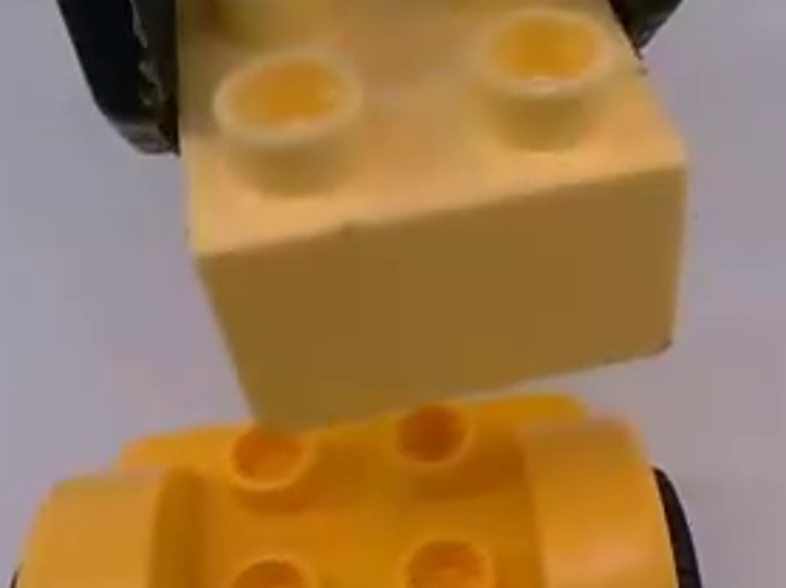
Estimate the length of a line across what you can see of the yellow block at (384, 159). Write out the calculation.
True size: about 3.2 cm
Endpoints: (187, 195), (660, 109)
Size in the image = sqrt((660 - 187)^2 + (195 - 109)^2) = 481 px
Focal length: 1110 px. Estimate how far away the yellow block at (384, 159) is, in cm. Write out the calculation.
Depth = focal length * true size / size in the image = 1110 * 3.2 / 481 = 7.4 cm
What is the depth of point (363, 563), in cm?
10.4
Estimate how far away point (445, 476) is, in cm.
10.7
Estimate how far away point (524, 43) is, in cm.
7.7
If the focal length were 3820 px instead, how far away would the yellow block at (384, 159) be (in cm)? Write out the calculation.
Depth = focal length * true size / size in the image = 3820 * 3.2 / 481 = 25.4 cm
